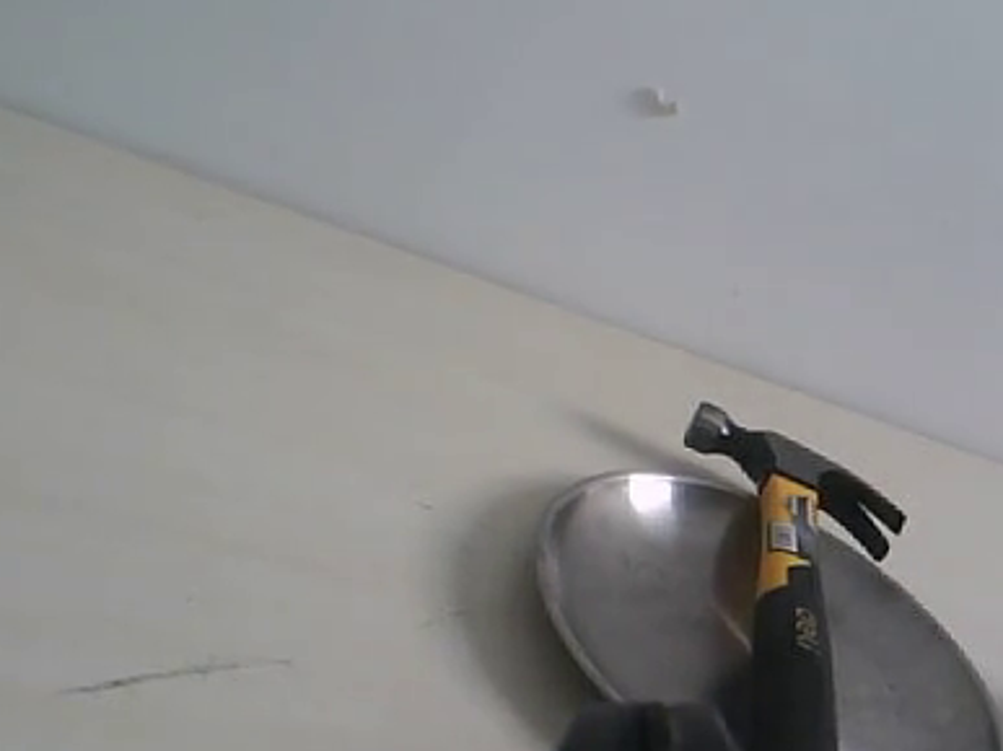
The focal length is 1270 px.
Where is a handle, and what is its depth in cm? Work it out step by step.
Pixel: (789, 749)
Endpoints: (753, 690), (830, 681)
Apparent size = sqrt((830 - 753)**2 + (690 - 681)**2) = 78 px
Real size ~ 2.6 cm
Depth = focal length * real size / apparent size = 1270 * 2.6 / 78 = 42.3 cm
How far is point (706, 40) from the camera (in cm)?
62.8
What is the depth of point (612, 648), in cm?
45.6
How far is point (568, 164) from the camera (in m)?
0.658
